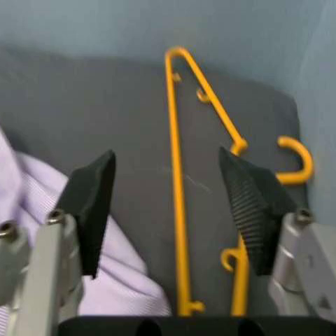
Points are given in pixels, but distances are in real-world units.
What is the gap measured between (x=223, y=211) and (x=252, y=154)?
9.5cm

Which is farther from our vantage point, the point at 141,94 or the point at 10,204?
the point at 141,94

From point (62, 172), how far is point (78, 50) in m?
0.265

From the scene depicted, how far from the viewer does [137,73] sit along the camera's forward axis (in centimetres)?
47.8

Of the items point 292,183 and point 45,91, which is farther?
point 45,91

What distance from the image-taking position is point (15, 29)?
0.500 m

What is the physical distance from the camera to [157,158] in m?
0.364

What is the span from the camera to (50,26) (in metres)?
0.480

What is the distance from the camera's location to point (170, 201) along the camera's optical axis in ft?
1.068

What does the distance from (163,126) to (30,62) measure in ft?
1.164

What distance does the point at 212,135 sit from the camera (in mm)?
383

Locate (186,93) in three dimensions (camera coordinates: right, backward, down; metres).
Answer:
(0.034, -0.435, -0.106)

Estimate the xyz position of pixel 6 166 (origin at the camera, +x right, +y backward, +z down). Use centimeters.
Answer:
(-21.7, -28.5, -0.1)

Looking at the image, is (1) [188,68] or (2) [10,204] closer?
(2) [10,204]

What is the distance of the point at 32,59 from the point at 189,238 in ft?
1.595

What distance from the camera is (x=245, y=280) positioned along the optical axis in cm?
26.3

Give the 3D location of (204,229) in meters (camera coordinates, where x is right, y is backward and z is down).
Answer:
(0.048, -0.303, 0.060)

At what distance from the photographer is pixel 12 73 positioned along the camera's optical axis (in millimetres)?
475

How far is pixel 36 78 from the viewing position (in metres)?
0.468

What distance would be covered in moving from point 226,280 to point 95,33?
1.428ft

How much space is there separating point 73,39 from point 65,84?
9.0 cm
